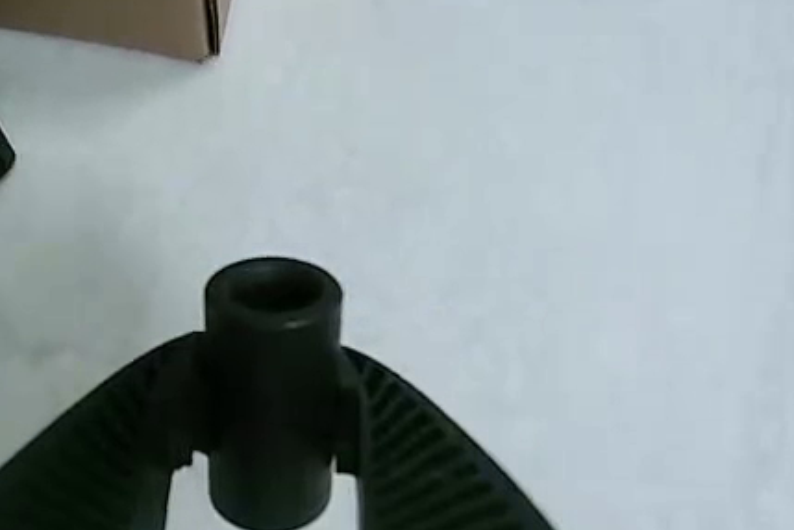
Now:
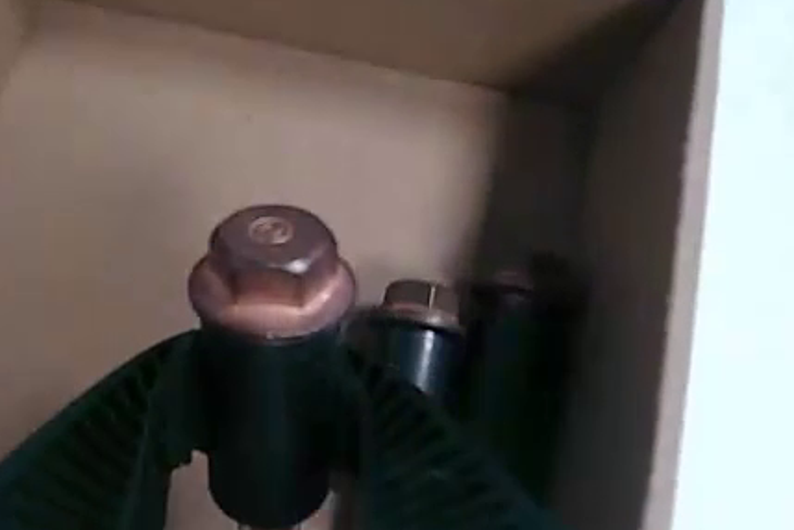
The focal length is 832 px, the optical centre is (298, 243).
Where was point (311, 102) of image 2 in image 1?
out of view
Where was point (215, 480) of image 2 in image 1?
on the gripper
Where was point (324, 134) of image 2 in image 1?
out of view
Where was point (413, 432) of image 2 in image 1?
on the gripper
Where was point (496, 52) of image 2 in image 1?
out of view
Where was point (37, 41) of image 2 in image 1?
out of view
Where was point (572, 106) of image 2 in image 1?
out of view
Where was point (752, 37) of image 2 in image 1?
out of view
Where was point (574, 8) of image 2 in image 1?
out of view
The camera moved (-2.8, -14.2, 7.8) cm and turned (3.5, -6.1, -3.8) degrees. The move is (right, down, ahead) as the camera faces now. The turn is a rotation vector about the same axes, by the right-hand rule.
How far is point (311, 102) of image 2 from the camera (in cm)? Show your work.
Match in image 1: out of view, so can't triangulate
Depth by eye ≈ 20.9 cm
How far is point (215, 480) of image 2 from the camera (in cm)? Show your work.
Match in image 1: it moves with the camera, so can't triangulate
Depth by eye ≈ 13.3 cm
